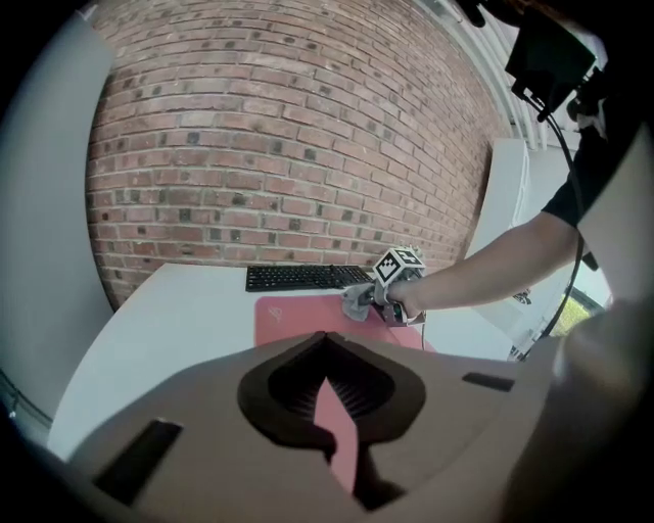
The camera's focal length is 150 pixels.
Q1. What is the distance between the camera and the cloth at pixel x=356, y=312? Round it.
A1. Its depth is about 40 cm.

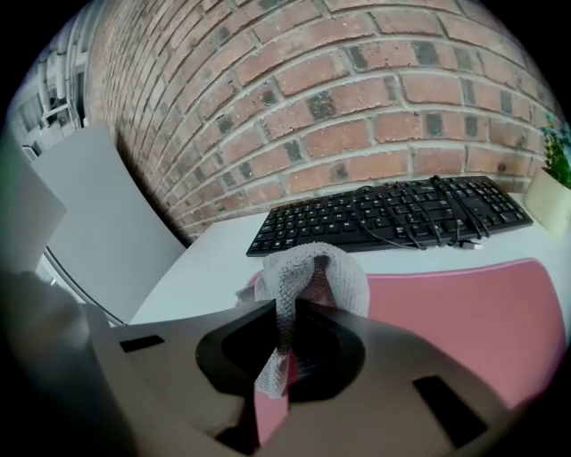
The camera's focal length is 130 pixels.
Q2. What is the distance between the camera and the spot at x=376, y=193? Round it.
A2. Its depth is about 18 cm.

